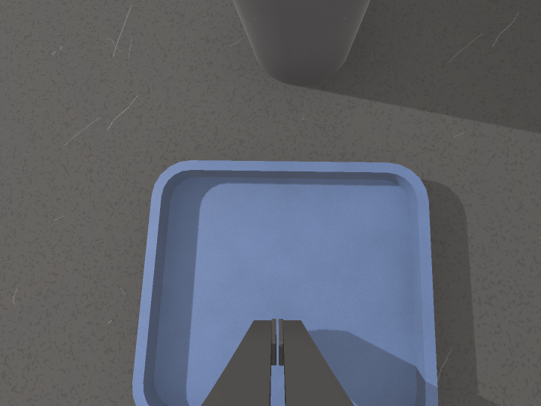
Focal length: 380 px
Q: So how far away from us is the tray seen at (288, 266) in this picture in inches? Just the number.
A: 6.7
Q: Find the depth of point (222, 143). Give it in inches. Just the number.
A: 7.4
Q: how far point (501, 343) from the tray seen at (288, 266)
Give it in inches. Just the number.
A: 3.7
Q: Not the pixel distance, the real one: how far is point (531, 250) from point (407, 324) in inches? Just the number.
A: 2.5
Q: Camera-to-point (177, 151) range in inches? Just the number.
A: 7.4
